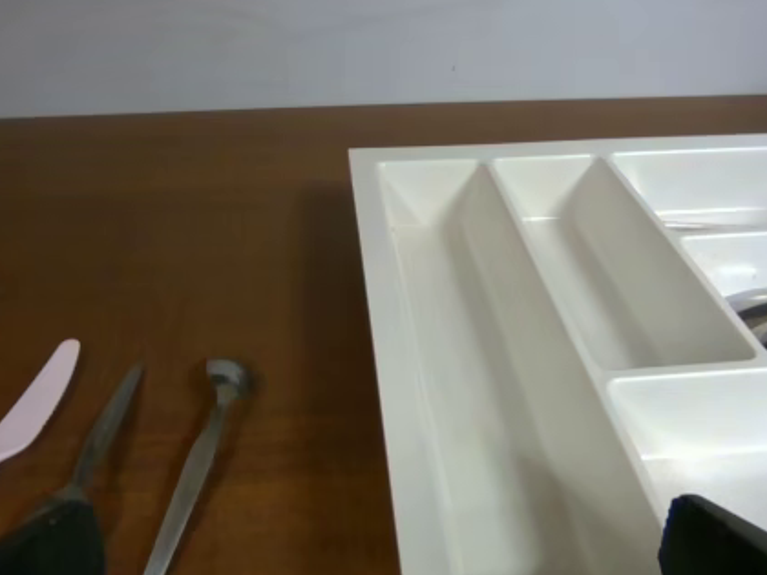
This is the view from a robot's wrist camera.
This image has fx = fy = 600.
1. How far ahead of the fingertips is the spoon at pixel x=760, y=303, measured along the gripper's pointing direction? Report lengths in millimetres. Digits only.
248
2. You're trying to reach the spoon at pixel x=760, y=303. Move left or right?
right
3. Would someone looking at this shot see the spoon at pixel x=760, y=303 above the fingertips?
yes
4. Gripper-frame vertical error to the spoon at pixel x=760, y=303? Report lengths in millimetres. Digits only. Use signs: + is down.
73
